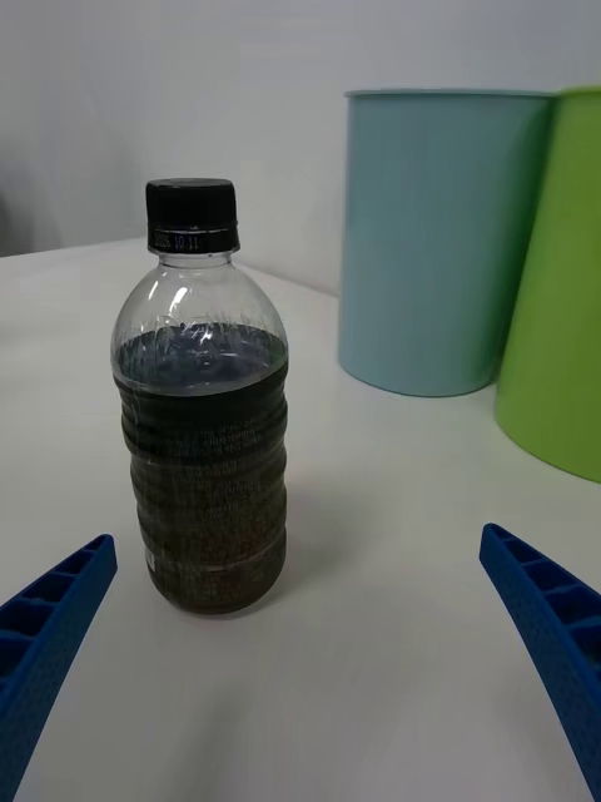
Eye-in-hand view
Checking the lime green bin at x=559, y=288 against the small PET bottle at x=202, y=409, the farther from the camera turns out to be the lime green bin.
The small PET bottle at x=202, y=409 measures 6.2 centimeters across.
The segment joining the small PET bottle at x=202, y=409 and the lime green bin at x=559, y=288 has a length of 24.3 centimeters.
